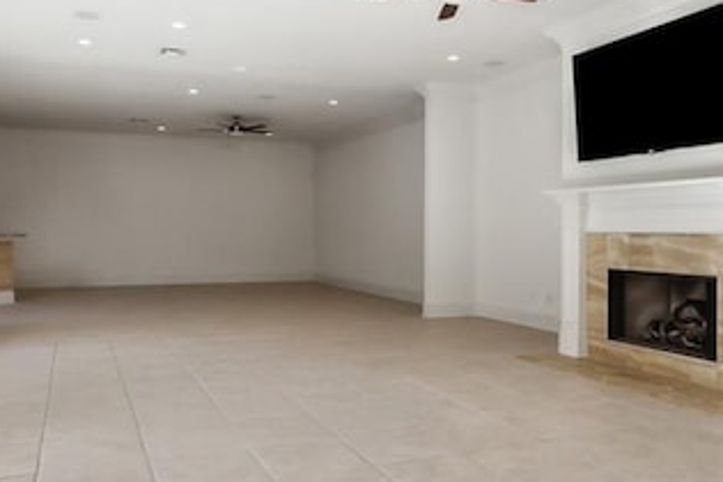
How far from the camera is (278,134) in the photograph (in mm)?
13713

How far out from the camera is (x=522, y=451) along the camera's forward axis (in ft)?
12.2

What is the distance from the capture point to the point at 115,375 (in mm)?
5550

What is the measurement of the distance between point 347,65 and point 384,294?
17.7 feet

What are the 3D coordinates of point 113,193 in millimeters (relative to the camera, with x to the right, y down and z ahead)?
(-5069, -967, 13962)

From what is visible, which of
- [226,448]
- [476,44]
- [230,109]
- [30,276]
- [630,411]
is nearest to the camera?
[226,448]

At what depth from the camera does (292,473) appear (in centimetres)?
335

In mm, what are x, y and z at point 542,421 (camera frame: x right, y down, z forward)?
(1128, 1120, 4280)

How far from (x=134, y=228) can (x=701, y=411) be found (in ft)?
39.2

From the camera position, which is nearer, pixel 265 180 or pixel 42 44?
pixel 42 44

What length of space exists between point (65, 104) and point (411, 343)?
7.03 metres

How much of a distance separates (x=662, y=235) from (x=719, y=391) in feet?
4.11

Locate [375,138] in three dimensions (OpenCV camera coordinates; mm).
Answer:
(258, -1937, 12964)

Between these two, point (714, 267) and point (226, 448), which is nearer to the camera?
point (226, 448)

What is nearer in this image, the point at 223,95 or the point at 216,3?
the point at 216,3

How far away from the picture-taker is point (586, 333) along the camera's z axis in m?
6.31

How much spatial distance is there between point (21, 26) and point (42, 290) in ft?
25.6

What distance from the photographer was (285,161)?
15245 millimetres

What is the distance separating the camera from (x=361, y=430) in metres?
4.08

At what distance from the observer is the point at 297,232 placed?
15.4 metres

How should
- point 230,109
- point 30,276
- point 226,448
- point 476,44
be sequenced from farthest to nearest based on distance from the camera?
point 30,276 → point 230,109 → point 476,44 → point 226,448

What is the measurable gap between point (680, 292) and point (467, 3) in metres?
2.96

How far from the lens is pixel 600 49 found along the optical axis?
6.07 m
